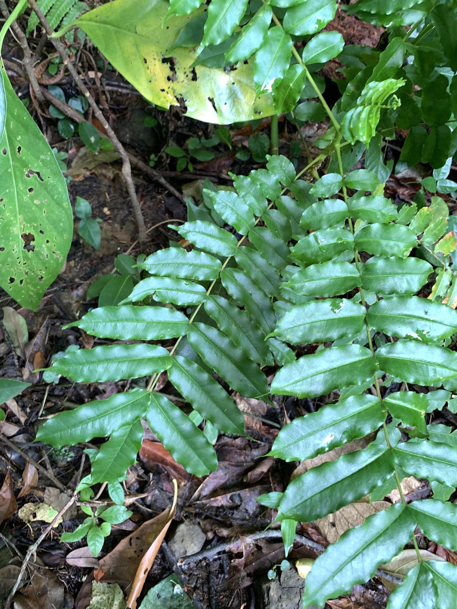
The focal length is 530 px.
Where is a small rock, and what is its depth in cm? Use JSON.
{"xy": [187, 540], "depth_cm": 56.3}
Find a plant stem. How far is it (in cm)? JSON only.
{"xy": [274, 135], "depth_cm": 66.3}
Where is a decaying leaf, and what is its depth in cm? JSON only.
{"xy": [348, 518], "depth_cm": 57.2}
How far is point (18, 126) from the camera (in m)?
0.52
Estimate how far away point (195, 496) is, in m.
0.60
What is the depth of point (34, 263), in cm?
54.9
